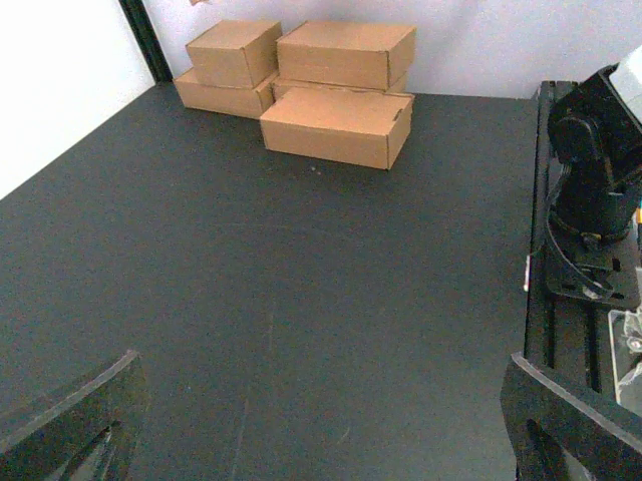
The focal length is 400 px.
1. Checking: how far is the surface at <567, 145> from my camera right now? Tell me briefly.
Close to 324 mm.
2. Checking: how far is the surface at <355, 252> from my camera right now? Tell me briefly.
Close to 411 mm.
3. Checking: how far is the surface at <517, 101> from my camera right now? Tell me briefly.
Close to 574 mm.
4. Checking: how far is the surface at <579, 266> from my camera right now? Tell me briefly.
Close to 343 mm.
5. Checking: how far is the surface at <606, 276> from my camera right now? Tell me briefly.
Close to 334 mm.
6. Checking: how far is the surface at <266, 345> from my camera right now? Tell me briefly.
Close to 349 mm.
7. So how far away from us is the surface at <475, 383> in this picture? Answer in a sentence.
It's 302 mm away.
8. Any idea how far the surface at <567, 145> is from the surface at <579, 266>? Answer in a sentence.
I get 105 mm.
